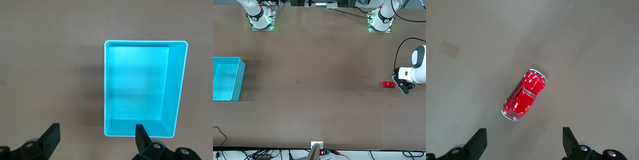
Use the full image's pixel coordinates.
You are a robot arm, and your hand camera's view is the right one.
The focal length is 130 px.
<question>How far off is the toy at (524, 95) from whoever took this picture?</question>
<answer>~241 mm</answer>
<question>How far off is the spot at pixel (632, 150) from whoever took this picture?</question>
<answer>~370 mm</answer>
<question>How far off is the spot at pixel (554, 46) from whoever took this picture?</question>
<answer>~261 mm</answer>
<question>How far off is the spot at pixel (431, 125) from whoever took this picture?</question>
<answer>~257 mm</answer>
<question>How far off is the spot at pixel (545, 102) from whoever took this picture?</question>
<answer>~287 mm</answer>
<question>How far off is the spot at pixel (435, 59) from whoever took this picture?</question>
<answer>~230 mm</answer>
